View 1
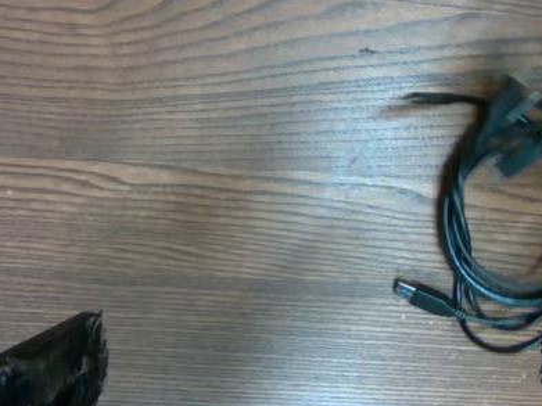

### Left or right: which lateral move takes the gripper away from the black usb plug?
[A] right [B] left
[B] left

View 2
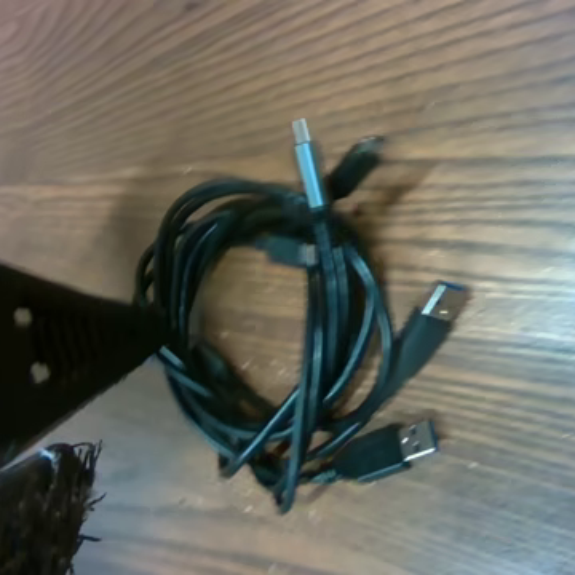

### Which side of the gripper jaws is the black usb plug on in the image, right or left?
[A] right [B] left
[A] right

